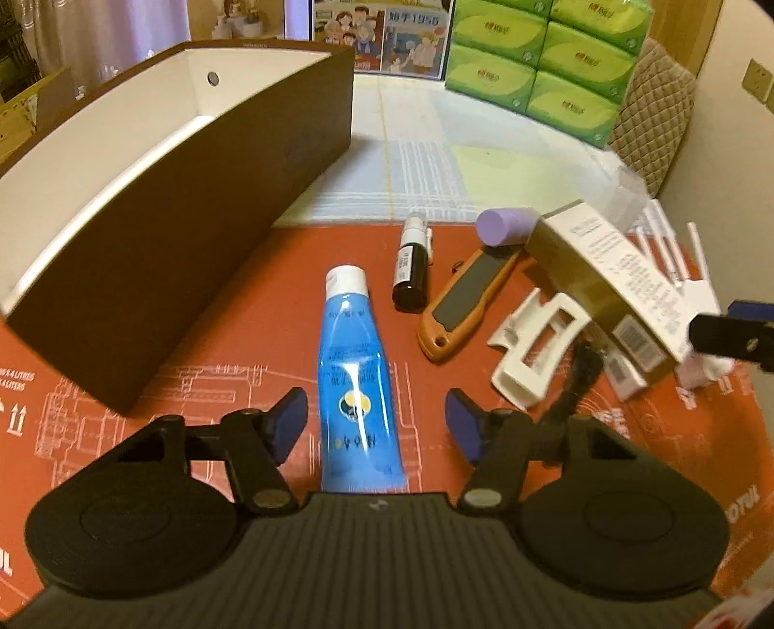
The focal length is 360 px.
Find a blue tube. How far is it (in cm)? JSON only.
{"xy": [361, 453], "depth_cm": 18.7}
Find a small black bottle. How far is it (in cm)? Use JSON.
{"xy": [415, 254], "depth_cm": 25.4}
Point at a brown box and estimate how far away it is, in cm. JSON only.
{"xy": [133, 208], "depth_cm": 14.5}
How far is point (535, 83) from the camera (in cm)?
40.6
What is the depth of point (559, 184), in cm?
36.1
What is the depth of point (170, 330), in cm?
21.0
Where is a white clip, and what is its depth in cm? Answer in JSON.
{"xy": [520, 383], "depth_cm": 19.3}
